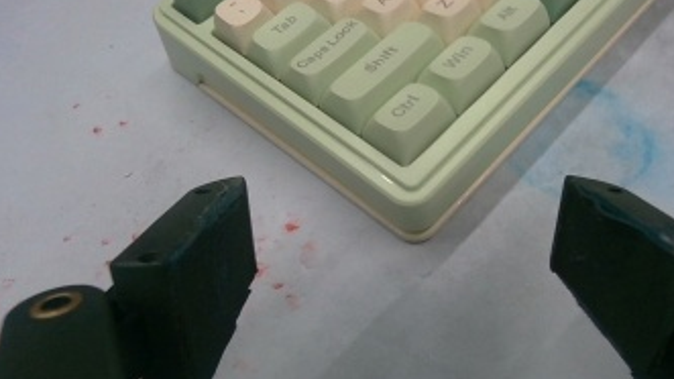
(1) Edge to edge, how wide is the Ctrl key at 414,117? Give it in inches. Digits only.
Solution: 0.9
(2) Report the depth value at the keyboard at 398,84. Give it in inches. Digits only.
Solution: 5.2
